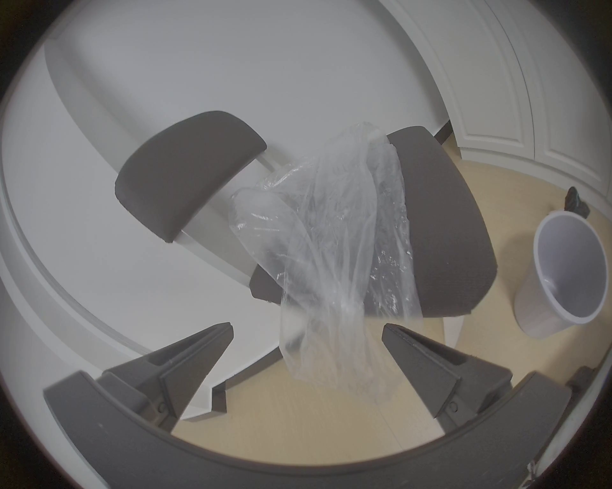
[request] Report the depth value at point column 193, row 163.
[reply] 28.3 cm
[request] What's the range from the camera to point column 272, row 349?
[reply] 61.7 cm
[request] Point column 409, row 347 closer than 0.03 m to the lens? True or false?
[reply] False
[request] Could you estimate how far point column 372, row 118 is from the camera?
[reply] 60.1 cm
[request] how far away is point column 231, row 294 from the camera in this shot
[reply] 45.8 cm
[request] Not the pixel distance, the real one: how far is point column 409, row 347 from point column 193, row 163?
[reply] 42.2 cm
